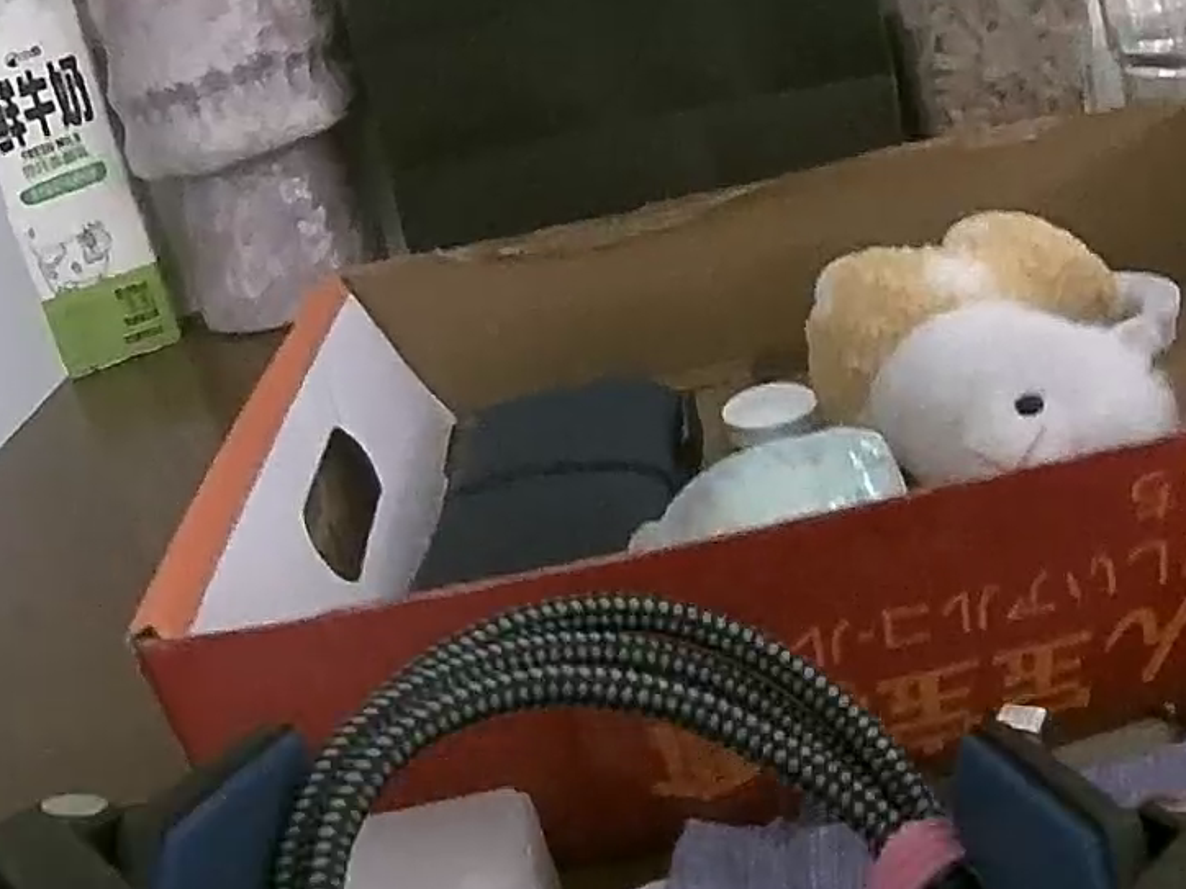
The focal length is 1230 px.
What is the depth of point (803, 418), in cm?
37.5
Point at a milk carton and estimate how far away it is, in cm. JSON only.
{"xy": [64, 180], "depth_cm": 60.9}
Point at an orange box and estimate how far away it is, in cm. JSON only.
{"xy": [973, 588], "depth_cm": 20.8}
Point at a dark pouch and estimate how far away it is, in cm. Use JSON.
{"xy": [556, 473], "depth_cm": 33.4}
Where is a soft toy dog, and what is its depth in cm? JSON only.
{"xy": [1004, 362], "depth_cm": 29.2}
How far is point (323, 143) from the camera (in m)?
0.61
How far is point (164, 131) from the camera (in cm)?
57.8
